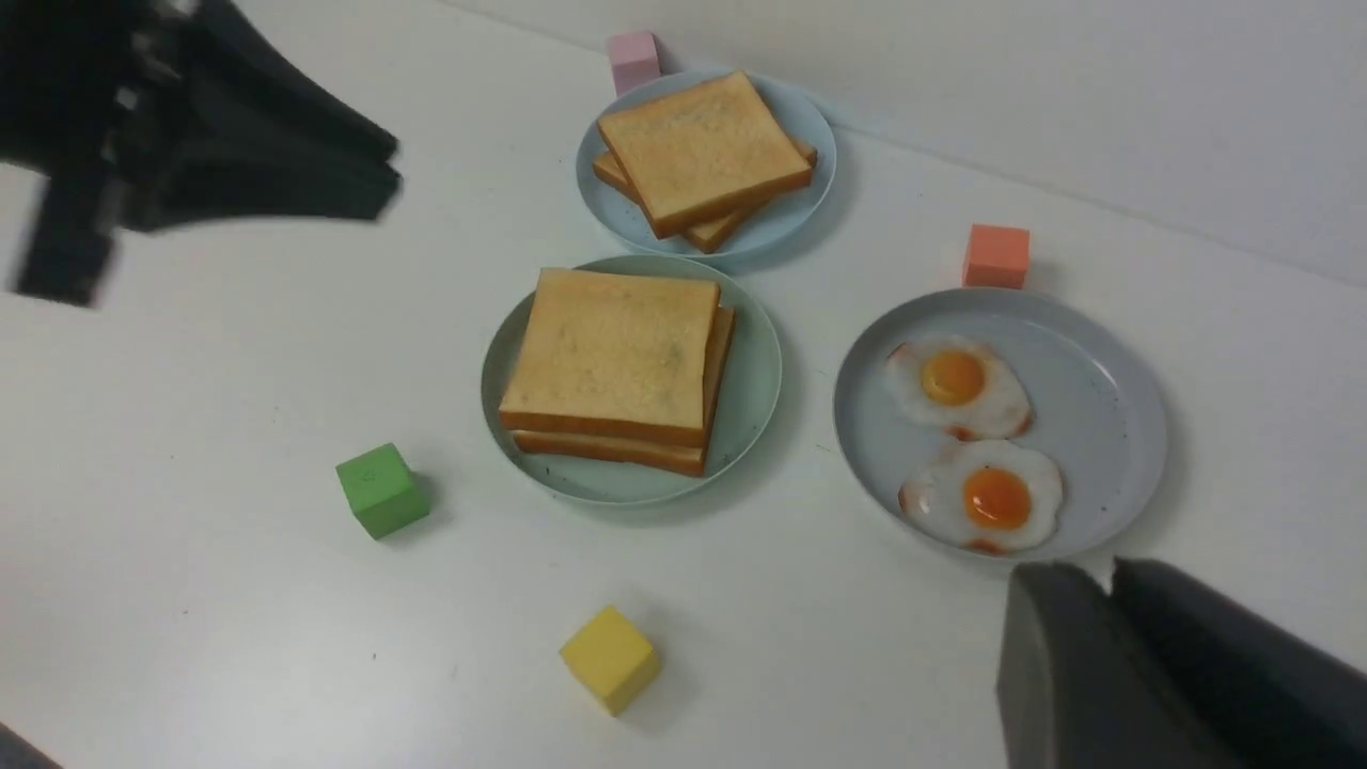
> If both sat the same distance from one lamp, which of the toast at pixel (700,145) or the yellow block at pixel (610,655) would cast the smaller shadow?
The yellow block.
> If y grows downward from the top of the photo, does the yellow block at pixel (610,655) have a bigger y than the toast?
Yes.
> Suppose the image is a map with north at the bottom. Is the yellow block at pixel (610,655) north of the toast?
Yes.
